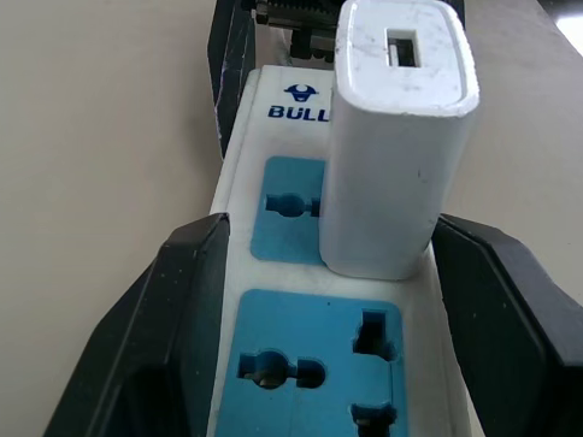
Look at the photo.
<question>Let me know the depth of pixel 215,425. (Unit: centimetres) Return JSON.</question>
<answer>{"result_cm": 8.3}</answer>
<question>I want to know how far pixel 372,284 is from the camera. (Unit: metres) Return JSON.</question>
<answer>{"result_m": 0.102}</answer>
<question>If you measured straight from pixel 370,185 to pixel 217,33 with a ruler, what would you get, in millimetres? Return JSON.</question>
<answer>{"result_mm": 92}</answer>
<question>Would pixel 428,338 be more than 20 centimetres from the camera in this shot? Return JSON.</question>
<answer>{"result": false}</answer>
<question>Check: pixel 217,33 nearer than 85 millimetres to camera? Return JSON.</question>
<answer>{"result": false}</answer>
